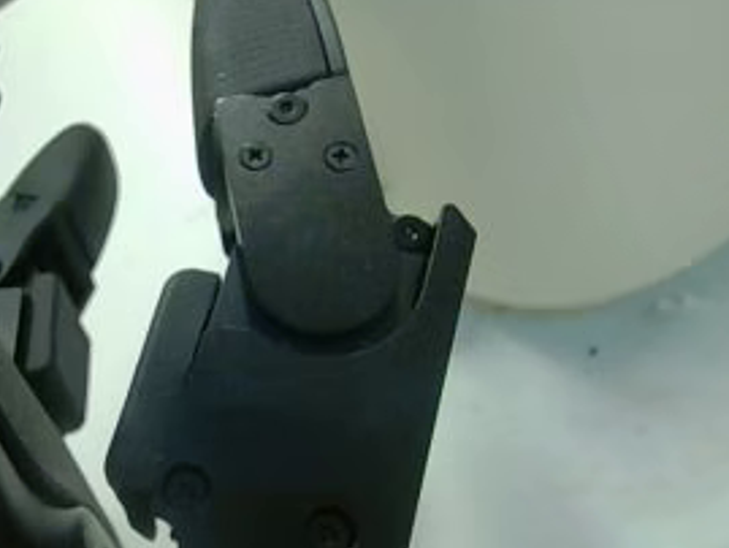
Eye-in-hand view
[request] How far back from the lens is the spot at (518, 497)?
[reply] about 15.9 centimetres
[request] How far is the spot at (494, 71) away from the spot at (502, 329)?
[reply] about 6.5 centimetres
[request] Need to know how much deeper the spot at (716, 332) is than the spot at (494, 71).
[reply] about 2.9 centimetres
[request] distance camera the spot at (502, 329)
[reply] about 18.8 centimetres
